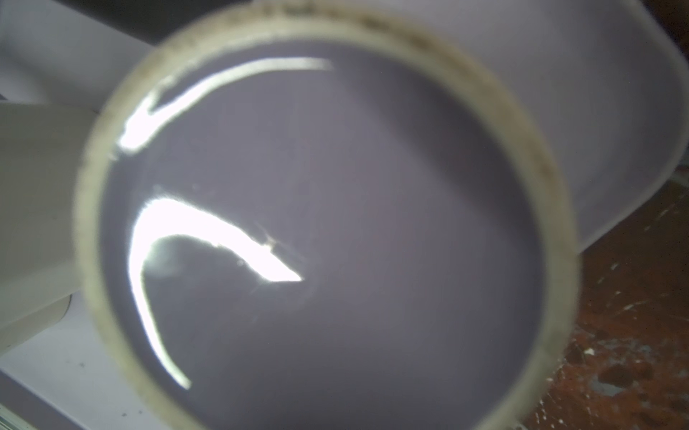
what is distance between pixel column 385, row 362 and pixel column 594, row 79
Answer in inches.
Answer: approx. 5.1 in
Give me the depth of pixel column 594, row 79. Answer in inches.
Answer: approx. 3.7 in
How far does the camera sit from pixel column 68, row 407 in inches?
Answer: approx. 7.2 in
